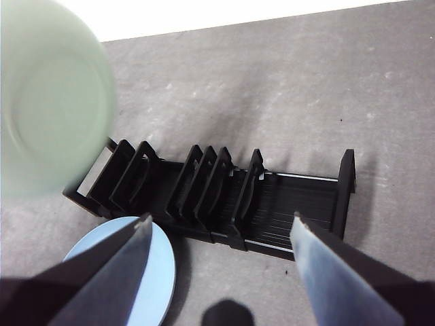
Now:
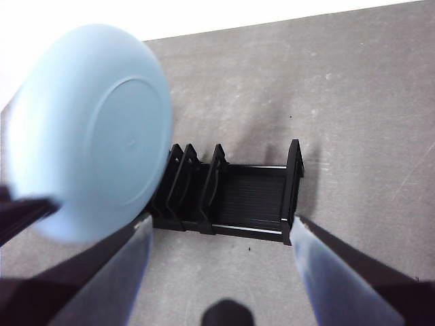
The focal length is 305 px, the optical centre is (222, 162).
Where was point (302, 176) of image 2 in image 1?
[354, 191]
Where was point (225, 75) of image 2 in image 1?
[267, 70]
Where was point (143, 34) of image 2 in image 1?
[182, 24]
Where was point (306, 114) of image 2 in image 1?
[361, 118]
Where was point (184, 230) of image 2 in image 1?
[213, 242]
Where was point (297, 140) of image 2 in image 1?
[352, 150]
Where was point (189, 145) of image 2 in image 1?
[224, 148]
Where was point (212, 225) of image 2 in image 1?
[245, 241]
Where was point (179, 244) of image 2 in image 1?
[206, 257]
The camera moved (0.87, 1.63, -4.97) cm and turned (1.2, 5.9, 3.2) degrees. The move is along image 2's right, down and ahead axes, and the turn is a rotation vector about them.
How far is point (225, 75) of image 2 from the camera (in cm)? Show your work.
Same point in image 1: (267, 70)
Lens distortion: small
With the camera's turn undone = (267, 70) rotated by (-1.2, -5.9, -3.2) degrees = (230, 76)
Disparity in x = 230 − 225 = 5 px, too small to triangulate
Depth ≈ 63.8 cm
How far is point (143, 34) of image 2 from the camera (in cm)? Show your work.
Same point in image 1: (182, 24)
Lens distortion: small
With the camera's turn undone = (182, 24) rotated by (-1.2, -5.9, -3.2) degrees = (142, 32)
Disparity in y = 32 − 34 = -2 px, too small to triangulate
Depth ≈ 81.4 cm
